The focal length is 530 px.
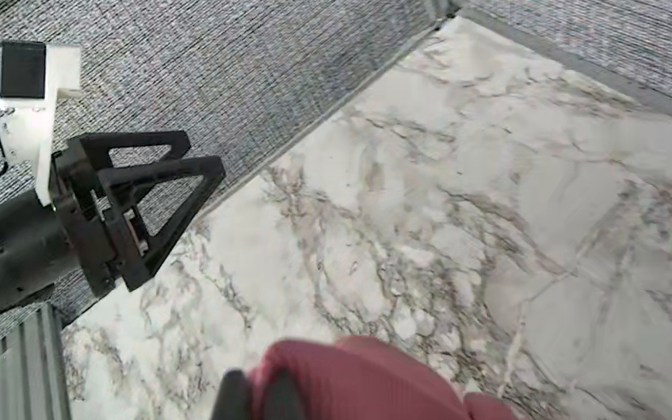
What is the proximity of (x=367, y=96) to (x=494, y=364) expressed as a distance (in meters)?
0.366

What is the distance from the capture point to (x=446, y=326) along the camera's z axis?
0.549 meters

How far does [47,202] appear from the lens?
0.975 feet

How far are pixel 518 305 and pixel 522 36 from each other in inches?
13.65

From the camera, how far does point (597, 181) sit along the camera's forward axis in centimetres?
57.3

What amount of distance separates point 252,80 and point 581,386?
48.9 centimetres

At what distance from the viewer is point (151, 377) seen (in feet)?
2.055

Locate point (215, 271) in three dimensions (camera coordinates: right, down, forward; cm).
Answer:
(-15.6, 6.8, 67.7)

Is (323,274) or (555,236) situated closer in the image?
(555,236)

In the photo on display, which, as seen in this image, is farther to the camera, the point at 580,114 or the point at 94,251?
the point at 580,114

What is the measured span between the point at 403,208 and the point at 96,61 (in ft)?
1.316

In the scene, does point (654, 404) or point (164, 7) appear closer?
point (654, 404)

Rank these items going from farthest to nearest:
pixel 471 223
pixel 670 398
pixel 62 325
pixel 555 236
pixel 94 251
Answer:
pixel 62 325
pixel 471 223
pixel 555 236
pixel 670 398
pixel 94 251

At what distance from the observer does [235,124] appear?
0.751 m

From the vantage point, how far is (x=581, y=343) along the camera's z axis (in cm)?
50.4

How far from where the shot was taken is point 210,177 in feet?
1.161

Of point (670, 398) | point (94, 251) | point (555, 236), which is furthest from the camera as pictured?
point (555, 236)

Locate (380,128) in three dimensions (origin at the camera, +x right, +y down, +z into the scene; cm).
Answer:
(5.4, -10.5, 71.0)

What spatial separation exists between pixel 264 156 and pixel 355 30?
8.87 inches

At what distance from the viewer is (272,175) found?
733 mm

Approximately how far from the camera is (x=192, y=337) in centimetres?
63.5

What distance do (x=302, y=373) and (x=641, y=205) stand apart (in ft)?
1.753

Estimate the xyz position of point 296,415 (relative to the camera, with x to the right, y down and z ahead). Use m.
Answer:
(-0.007, 0.028, 0.087)
